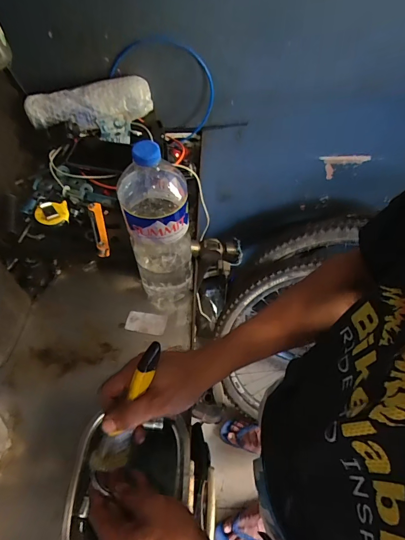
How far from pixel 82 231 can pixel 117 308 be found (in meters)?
0.157

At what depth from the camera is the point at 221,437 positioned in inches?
49.88

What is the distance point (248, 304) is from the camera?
3.582 feet

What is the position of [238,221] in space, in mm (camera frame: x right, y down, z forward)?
(117, -159, 1147)

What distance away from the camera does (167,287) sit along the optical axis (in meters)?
0.600

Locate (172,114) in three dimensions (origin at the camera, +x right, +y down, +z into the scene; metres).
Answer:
(-0.079, -0.408, 0.925)

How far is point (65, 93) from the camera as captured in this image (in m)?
0.712

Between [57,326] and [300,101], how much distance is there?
70.8 centimetres

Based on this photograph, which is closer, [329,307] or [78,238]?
[329,307]

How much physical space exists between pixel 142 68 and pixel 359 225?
2.229 ft

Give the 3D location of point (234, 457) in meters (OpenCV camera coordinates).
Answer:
(0.112, 0.660, 1.243)

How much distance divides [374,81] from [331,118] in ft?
0.399

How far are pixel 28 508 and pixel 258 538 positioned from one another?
35.08 inches

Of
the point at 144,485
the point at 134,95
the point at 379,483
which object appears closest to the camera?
the point at 379,483

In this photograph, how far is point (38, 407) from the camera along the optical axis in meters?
0.543

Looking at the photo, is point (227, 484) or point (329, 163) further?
point (227, 484)

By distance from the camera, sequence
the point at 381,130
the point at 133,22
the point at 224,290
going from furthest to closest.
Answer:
the point at 224,290 → the point at 381,130 → the point at 133,22

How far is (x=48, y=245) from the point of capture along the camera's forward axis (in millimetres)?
654

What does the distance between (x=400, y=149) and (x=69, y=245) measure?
848 mm

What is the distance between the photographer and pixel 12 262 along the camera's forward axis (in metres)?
0.664

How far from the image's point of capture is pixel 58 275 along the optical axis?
26.10 inches

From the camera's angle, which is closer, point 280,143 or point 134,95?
point 134,95

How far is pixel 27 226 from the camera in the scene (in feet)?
2.118
